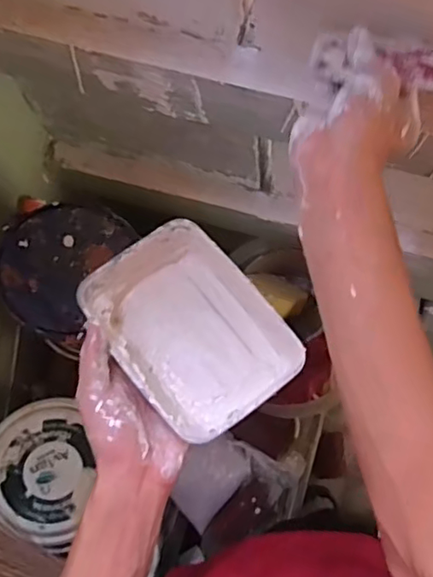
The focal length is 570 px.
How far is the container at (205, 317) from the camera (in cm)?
46.7
